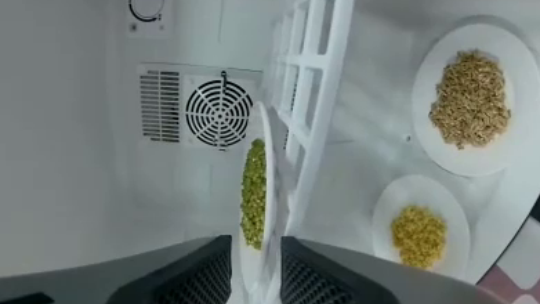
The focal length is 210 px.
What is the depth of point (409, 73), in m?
0.242
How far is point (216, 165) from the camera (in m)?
0.270
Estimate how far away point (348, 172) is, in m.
0.302
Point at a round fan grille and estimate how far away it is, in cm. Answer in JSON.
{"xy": [218, 109], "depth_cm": 23.4}
